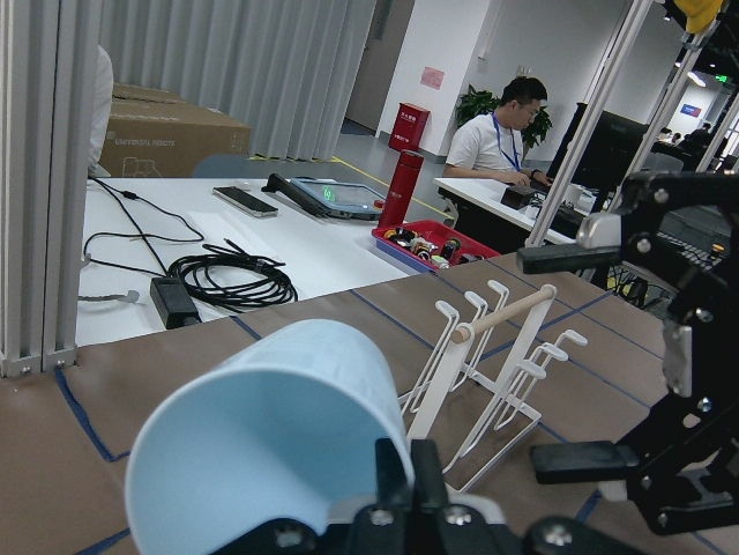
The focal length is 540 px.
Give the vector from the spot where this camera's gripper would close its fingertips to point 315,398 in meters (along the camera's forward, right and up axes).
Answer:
(0.041, -0.034, 0.013)

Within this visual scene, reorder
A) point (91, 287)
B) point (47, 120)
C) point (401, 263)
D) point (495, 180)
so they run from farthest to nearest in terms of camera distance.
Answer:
point (495, 180), point (401, 263), point (91, 287), point (47, 120)

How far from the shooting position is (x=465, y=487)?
573 millimetres

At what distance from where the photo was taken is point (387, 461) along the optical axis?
5.60 inches

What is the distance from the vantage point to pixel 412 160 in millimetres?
1375

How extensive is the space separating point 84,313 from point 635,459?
0.75 meters

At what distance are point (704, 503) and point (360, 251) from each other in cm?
108.9

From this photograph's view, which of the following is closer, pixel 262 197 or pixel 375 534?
pixel 375 534

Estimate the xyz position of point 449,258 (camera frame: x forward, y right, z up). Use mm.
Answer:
(1382, 199, 55)

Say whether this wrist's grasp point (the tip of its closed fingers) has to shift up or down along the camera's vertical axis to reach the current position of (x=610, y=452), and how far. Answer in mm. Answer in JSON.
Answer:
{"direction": "down", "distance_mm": 24}

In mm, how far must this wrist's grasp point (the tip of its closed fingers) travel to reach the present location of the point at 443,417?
531

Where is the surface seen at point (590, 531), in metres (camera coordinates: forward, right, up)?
(0.107, 0.044, -0.050)

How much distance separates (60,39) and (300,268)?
2.392ft

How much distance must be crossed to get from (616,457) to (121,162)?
2905mm

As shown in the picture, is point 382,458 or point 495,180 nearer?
point 382,458

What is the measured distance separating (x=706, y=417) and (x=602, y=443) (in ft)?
0.17

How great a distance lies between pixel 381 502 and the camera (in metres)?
0.12

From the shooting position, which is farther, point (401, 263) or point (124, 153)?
point (124, 153)

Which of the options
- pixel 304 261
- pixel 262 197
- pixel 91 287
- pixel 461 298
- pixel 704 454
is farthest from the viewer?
pixel 262 197

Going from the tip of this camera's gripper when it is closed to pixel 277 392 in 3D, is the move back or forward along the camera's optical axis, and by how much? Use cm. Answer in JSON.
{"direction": "forward", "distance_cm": 4.0}

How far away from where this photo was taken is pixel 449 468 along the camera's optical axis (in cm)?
59.1

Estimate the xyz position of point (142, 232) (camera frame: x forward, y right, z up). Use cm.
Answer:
(104.4, -44.8, 9.1)

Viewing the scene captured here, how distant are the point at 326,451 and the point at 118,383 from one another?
0.44m

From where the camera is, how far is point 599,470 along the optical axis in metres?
0.25

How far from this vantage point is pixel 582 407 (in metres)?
0.80

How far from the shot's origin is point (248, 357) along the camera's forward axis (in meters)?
0.15

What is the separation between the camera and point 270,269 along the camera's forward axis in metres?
1.03
